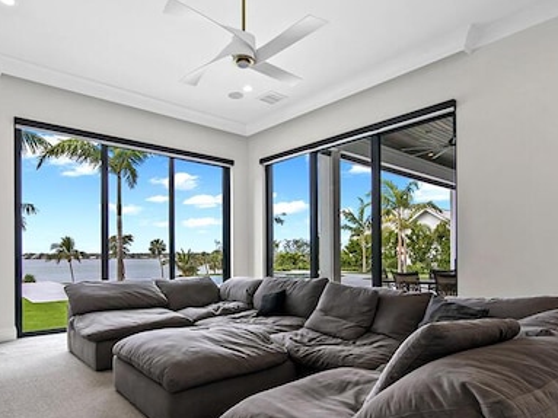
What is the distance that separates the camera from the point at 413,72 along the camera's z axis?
16.3ft

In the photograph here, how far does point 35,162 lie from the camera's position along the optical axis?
4.83 metres

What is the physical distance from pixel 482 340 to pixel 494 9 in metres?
3.73

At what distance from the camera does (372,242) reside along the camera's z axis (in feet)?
17.4

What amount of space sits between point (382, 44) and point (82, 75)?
3.44 meters

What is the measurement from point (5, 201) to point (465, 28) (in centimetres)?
516

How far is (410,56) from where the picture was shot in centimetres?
482

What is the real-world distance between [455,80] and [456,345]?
3.98 m

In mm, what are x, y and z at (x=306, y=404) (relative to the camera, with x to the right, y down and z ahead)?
(104, 776, 1512)

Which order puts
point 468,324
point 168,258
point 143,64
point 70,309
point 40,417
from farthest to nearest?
point 168,258
point 143,64
point 70,309
point 40,417
point 468,324

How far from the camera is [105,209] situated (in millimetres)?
5252

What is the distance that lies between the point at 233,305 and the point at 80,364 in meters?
1.71

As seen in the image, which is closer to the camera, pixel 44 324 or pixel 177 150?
pixel 44 324

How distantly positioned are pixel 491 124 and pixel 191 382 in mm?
3807

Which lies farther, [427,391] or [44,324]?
[44,324]

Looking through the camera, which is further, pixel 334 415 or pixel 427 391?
pixel 334 415

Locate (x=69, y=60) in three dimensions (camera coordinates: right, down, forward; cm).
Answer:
(-239, -165, 444)

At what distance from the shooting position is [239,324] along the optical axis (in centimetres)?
356

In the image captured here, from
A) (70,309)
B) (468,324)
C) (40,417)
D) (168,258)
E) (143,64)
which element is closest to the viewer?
(468,324)

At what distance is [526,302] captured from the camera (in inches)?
107

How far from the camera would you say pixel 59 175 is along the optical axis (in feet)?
16.7

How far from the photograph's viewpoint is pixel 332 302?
349 cm

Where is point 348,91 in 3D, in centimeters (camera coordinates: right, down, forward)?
(82, -143, 544)
